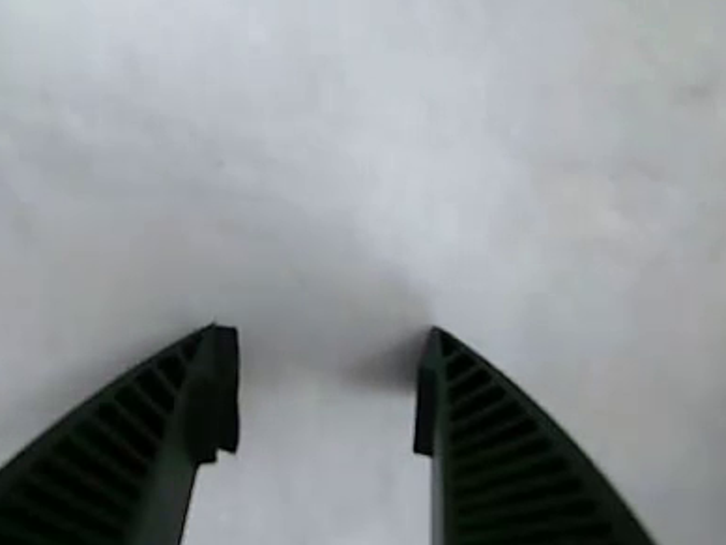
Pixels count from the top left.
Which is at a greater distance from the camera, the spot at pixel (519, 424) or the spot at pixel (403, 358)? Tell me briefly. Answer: Looks like the spot at pixel (403, 358).
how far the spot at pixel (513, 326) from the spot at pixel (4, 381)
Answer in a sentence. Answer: It's about 7.6 cm.
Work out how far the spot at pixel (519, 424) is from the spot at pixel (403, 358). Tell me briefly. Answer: 2.5 cm or so.
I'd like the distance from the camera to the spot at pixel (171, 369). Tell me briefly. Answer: Depth: 11.6 cm.
